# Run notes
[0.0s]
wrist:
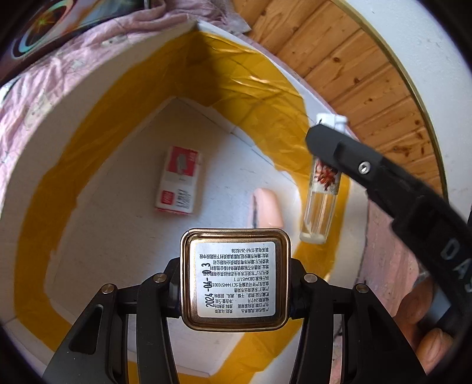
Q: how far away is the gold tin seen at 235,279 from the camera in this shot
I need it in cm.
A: About 7.1 centimeters
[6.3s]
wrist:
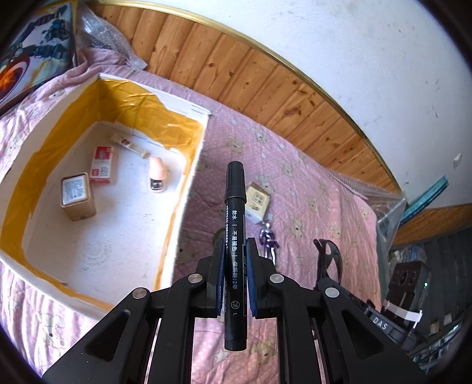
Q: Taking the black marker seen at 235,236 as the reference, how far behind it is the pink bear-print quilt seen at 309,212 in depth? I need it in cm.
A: About 37.4 centimeters
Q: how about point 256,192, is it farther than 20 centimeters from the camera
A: Yes
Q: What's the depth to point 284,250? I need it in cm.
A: About 37.4 centimeters
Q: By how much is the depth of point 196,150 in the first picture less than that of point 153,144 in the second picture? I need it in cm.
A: 14.1 centimeters
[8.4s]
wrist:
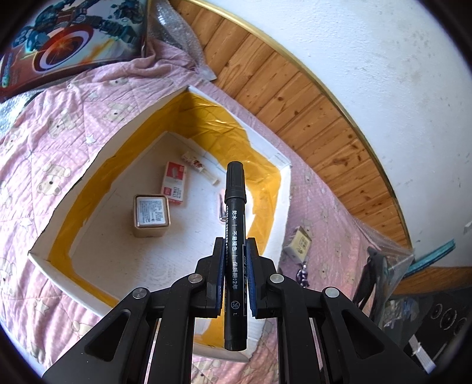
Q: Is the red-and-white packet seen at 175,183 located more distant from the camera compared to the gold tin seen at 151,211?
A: Yes
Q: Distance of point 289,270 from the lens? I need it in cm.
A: About 36.6 centimeters
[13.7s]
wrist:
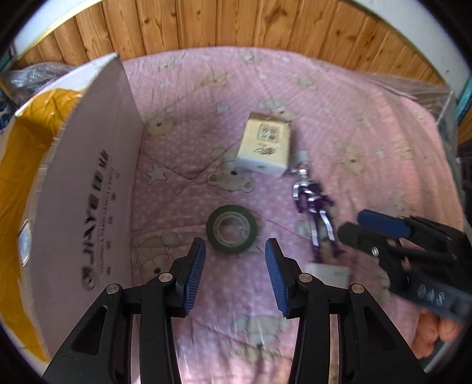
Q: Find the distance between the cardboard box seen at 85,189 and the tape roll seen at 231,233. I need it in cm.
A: About 13.5 centimeters
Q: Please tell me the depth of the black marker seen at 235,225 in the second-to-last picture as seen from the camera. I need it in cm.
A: About 11.9 centimeters
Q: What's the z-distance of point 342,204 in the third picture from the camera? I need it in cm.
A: About 66.2 centimeters
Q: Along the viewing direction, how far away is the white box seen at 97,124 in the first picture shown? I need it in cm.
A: About 10.2 centimeters
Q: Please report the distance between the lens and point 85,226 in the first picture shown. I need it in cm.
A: About 14.0 centimeters
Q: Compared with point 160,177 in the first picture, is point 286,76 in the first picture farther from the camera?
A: No
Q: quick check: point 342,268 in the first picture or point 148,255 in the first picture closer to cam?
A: Point 342,268 in the first picture
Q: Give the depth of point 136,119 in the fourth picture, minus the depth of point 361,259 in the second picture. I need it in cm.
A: -34.5 centimeters
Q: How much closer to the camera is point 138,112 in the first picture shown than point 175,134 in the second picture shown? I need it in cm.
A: 16.3 centimeters
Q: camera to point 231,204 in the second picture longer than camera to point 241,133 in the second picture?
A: No
